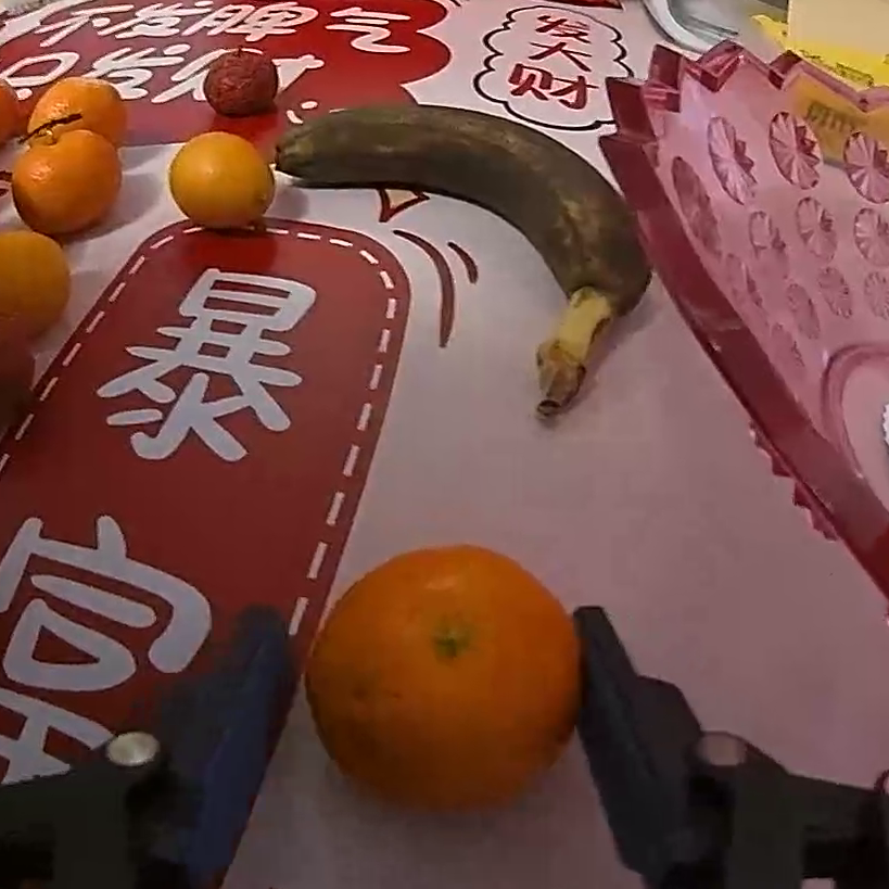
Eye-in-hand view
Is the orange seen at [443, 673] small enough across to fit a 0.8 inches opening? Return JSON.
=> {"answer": false}
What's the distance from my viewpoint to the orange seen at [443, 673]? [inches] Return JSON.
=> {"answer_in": 4}
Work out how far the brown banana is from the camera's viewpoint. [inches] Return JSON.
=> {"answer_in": 8}
